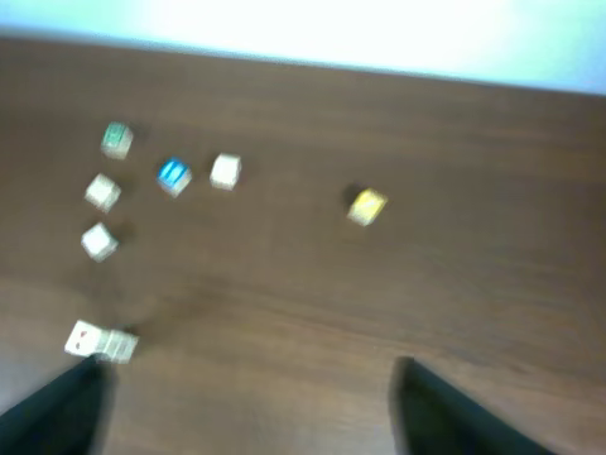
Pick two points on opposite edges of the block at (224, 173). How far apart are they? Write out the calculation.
Physical size ≈ 4.9 cm
Endpoints: (221, 187), (230, 154)
Size in the image = sqrt((230 - 221)^2 + (187 - 154)^2) = 34 px
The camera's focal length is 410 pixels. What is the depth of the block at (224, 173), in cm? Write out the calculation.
Depth = focal length * physical size / size in the image = 410 * 4.9 / 34 = 59.1 cm
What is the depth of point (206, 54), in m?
0.683
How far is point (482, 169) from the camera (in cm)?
58.3
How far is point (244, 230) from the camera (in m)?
0.573
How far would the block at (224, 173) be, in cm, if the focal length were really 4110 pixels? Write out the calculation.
Depth = focal length * physical size / size in the image = 4110 * 4.9 / 34 = 592.3 cm
